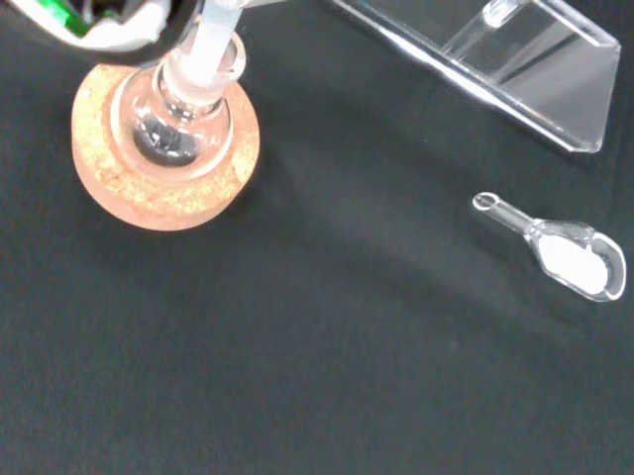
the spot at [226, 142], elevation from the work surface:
3.2 centimetres
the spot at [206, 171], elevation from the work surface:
2.8 centimetres
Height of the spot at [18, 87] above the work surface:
0.0 centimetres
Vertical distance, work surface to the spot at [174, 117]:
5.1 centimetres
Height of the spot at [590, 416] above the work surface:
0.0 centimetres
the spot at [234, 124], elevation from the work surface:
3.0 centimetres
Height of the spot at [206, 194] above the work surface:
2.7 centimetres
